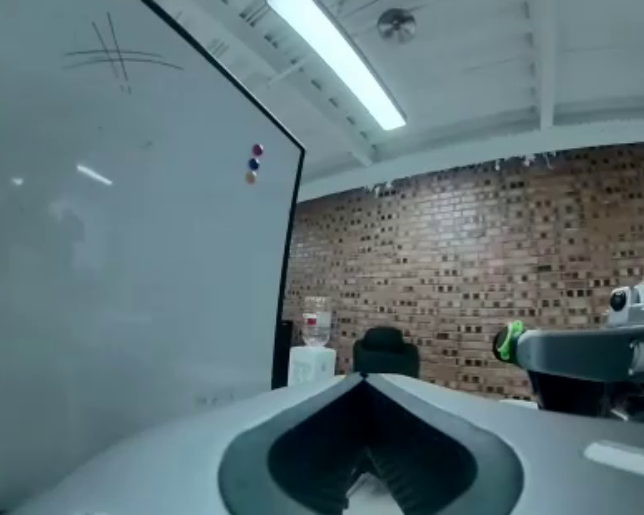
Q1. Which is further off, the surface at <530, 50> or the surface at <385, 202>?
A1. surface at <385, 202>

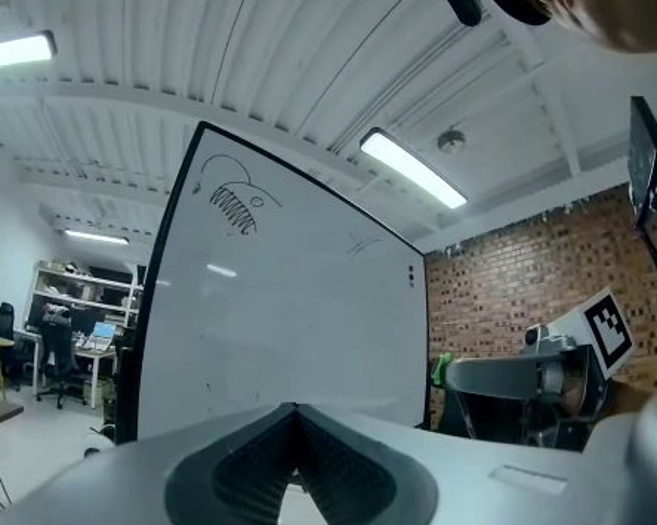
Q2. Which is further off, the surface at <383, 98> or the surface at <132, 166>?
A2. surface at <132, 166>

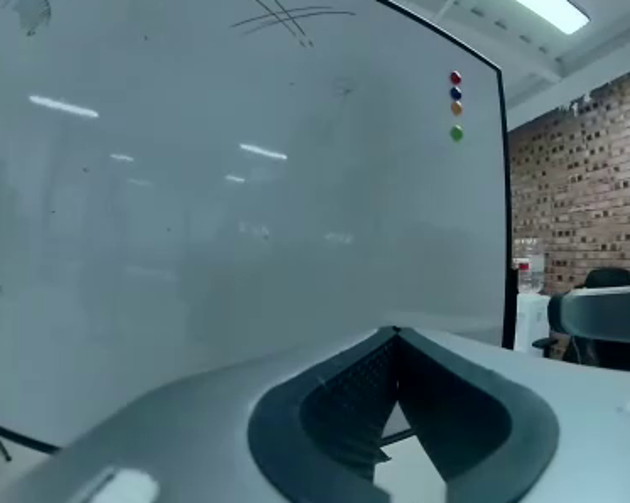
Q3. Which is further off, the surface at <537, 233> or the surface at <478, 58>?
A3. surface at <537, 233>

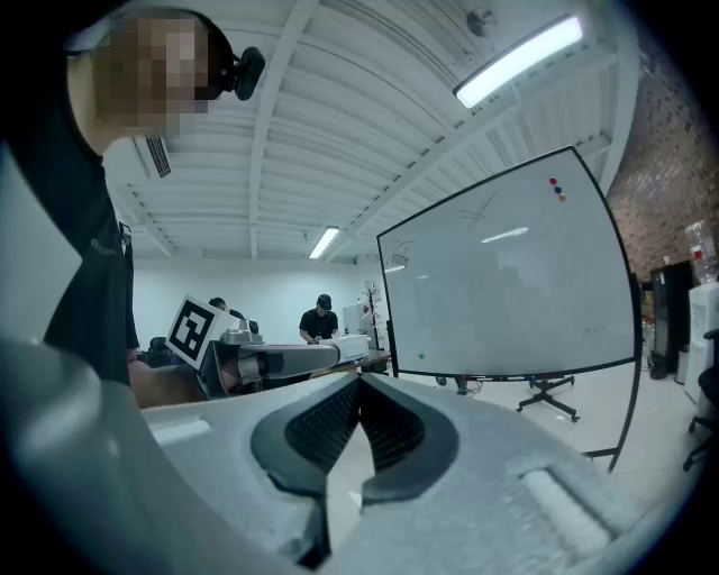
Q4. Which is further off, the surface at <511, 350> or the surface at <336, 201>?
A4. surface at <336, 201>

